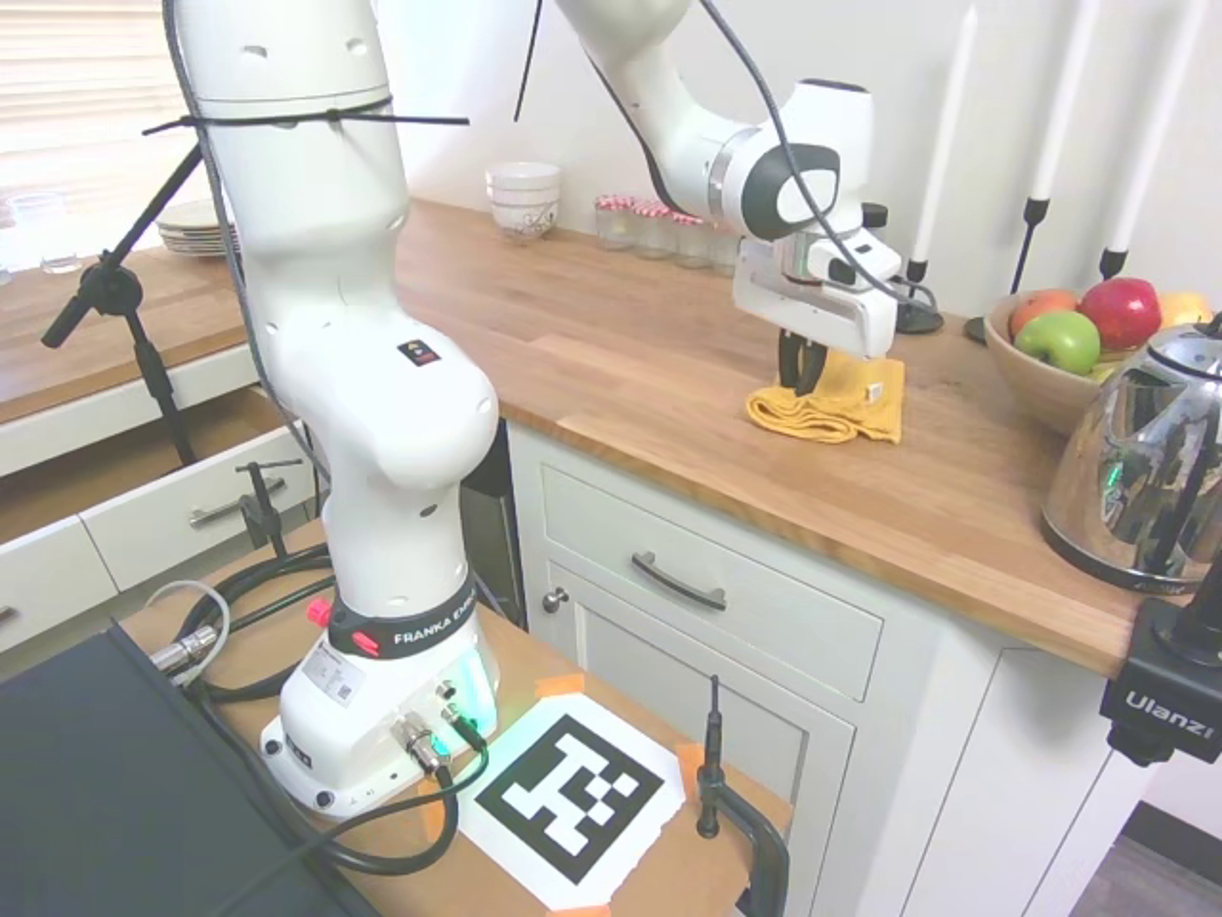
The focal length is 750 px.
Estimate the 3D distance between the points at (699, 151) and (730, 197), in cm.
6.4
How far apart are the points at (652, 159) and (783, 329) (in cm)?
24.4
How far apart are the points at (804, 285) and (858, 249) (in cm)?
6.4
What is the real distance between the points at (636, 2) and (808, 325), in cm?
39.8
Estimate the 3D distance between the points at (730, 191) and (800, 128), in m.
0.08
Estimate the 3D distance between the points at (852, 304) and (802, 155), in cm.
17.1
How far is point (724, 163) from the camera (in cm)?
67.1
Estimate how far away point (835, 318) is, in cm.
77.9
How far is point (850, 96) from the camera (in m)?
0.67
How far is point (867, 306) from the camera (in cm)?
73.5
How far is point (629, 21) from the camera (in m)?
0.52
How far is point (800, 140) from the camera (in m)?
0.66
